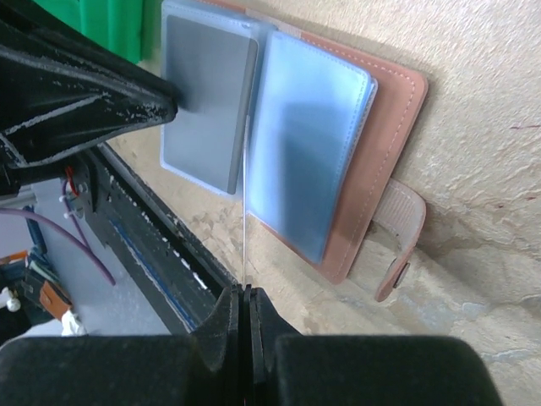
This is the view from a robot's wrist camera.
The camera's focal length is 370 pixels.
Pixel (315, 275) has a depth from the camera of twenty centimetres.
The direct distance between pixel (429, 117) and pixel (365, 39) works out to four centimetres.
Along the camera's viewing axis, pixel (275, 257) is twenty-three centimetres out.
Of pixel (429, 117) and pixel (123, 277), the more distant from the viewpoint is pixel (123, 277).
